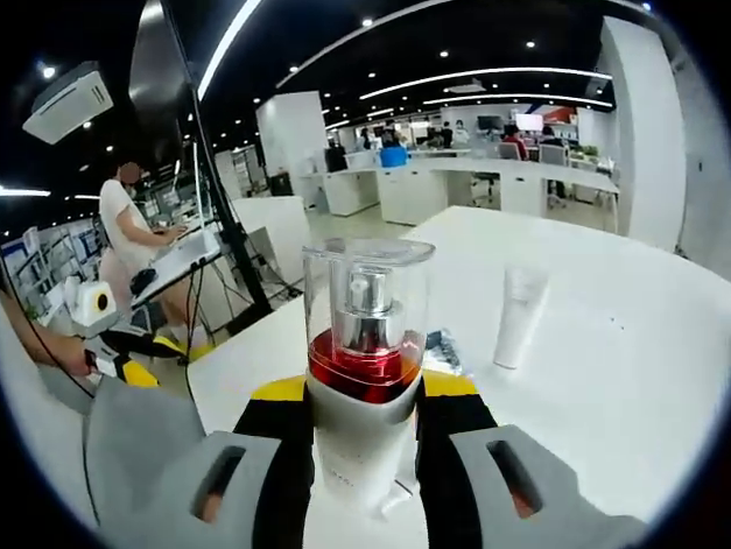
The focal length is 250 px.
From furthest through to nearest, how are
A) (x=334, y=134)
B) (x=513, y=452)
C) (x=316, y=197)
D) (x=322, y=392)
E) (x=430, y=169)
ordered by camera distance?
1. (x=334, y=134)
2. (x=316, y=197)
3. (x=430, y=169)
4. (x=322, y=392)
5. (x=513, y=452)

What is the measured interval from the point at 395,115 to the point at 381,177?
4039 millimetres

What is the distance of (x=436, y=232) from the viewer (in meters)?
0.815

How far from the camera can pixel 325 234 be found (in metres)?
3.263

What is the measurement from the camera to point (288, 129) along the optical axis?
12.761ft

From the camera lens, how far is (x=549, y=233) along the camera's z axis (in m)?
0.658

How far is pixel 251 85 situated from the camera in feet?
9.931

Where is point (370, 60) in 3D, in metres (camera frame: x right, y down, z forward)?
(0.088, -3.802, 3.147)

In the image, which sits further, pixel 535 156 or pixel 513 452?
pixel 535 156

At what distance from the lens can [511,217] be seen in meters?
0.834

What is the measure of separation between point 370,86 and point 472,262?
5.771 metres

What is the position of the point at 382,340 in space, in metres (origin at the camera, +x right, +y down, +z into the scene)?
(0.005, 0.020, 0.071)

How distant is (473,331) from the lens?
397 mm

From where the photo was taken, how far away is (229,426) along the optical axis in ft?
0.960

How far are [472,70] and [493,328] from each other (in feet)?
17.726

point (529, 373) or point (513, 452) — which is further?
point (529, 373)

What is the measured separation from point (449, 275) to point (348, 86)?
5571 millimetres

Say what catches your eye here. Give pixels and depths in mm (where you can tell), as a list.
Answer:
- tall white pump bottle (363,366): 72 mm
- tube (520,317): 242 mm
- person (126,232)
